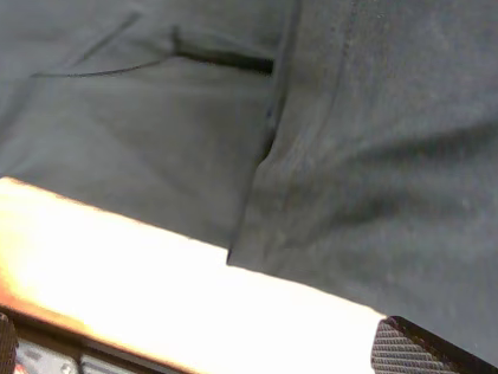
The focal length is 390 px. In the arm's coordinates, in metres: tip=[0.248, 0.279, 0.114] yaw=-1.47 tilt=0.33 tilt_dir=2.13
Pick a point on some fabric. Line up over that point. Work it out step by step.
Fabric: pixel (412, 206)
Going straight down, the gripper lands at: (267, 137)
Gap right in the image ~ 0.075 m
Gap up in the image ~ -0.027 m
Image right, in the arm's axes = (cos(yaw), sin(yaw)) = (cos(-1.47), sin(-1.47)) = (0.101, -0.995)
Image up, in the arm's axes = (-sin(yaw), cos(yaw)) = (0.995, 0.101)
Move = gap right * image right + gap up * image up = 0.075 * (0.101, -0.995) + (-0.027) * (0.995, 0.101) = (-0.019, -0.077) m
Target = tip + move = (0.248, 0.279) + (-0.019, -0.077) = (0.229, 0.202) m
Distance to move = sqrt((-0.019)**2 + (-0.077)**2) = 0.079 m
Lined up before moving (within 0.02 m)? 0.079 >= 0.02, so no
